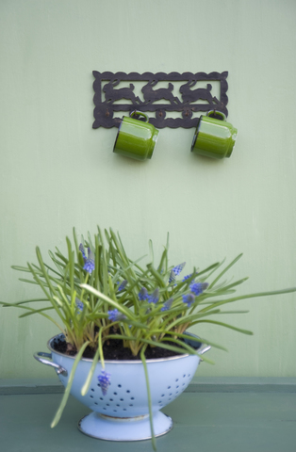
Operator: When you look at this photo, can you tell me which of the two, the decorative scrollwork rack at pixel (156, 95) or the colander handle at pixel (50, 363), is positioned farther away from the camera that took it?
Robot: decorative scrollwork rack
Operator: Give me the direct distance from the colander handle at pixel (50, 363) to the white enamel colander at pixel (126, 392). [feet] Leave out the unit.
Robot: 0.4
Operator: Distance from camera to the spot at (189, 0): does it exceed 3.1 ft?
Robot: Yep.
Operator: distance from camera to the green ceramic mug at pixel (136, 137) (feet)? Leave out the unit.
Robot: 4.2
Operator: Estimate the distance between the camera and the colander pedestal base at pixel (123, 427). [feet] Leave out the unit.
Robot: 3.5
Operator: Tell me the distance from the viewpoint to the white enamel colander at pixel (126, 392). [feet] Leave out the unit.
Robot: 3.3
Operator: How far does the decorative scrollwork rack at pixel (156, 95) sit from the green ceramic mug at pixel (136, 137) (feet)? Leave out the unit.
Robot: 0.5
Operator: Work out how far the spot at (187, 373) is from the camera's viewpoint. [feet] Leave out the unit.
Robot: 3.4
